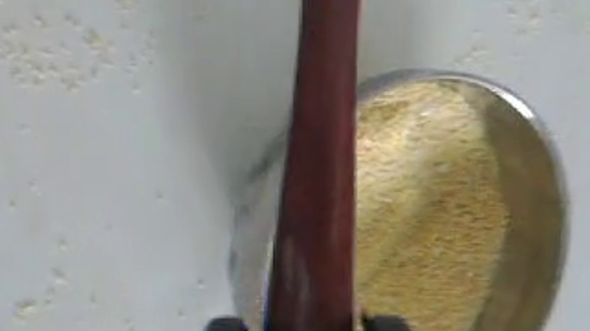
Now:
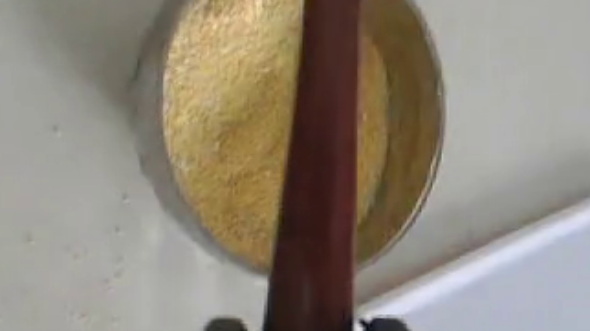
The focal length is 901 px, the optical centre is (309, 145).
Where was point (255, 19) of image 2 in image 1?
[396, 148]
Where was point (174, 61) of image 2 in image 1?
hidden
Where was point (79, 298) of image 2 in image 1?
out of view
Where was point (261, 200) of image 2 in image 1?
out of view
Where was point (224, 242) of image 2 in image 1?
out of view
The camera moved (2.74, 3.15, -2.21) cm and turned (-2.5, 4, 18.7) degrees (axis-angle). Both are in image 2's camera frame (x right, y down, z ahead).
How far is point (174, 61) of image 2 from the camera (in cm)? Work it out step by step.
Same point in image 1: hidden, so can't triangulate
Estimated depth ≈ 32.2 cm
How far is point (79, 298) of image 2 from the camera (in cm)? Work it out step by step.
Same point in image 1: out of view, so can't triangulate
Estimated depth ≈ 35.5 cm
